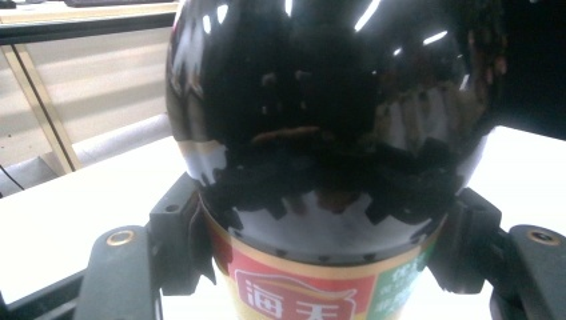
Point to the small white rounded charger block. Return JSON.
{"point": null}
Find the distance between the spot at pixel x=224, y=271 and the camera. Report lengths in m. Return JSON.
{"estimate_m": 0.078}
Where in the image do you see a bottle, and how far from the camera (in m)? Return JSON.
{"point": [327, 127], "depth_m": 0.048}
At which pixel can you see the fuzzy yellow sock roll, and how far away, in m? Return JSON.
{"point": null, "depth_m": null}
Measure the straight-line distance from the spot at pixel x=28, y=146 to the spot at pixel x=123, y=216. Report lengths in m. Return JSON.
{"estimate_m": 1.225}
